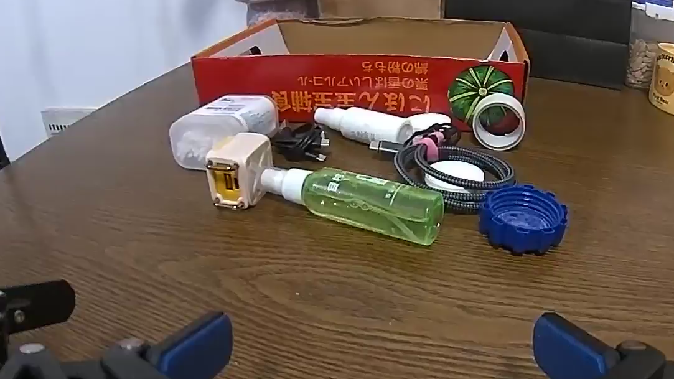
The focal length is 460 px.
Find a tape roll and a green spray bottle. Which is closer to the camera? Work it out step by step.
Tape roll: at (492, 140), depth ≈ 39.4 cm
Green spray bottle: at (368, 202), depth ≈ 27.4 cm
Comparison: 27.4 < 39.4
Closer: green spray bottle
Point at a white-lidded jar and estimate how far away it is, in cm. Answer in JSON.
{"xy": [233, 115], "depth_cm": 35.1}
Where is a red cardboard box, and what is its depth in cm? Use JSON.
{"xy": [402, 67], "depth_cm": 39.8}
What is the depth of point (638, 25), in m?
0.52
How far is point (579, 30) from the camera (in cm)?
54.5
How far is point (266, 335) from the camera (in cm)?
21.7
